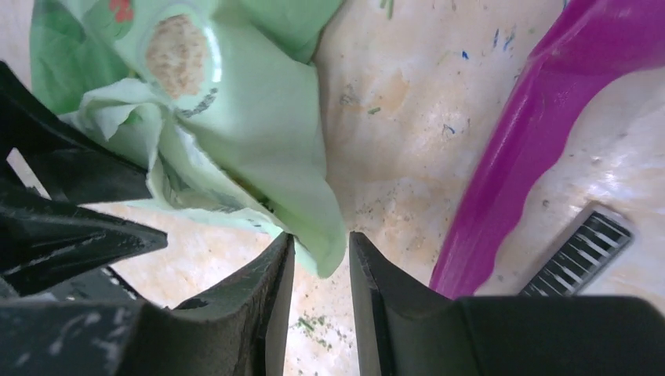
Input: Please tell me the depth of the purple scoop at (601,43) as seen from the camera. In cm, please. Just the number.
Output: 9.5
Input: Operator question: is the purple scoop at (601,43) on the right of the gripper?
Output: yes
